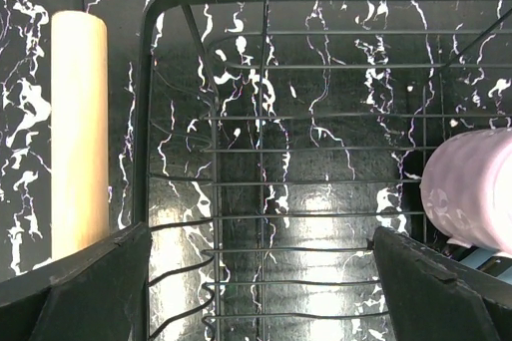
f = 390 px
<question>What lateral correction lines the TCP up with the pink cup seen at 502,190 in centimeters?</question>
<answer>13.9 centimeters to the right.</answer>
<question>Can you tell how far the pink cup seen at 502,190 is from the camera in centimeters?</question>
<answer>22.6 centimeters.</answer>
